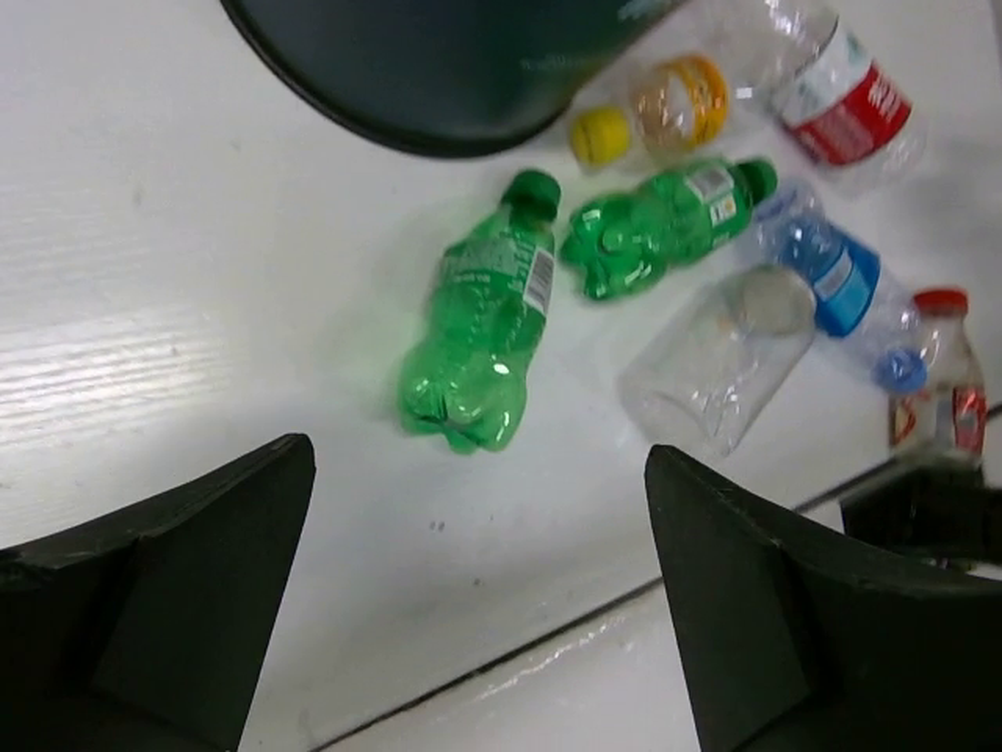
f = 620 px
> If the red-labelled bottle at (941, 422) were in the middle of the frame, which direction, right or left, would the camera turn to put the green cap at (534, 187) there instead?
Left.
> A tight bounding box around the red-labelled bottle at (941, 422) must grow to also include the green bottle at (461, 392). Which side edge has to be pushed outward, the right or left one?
Left.
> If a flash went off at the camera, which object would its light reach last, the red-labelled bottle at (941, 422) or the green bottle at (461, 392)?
The red-labelled bottle.
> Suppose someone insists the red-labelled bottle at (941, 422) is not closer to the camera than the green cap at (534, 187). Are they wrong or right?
Right.
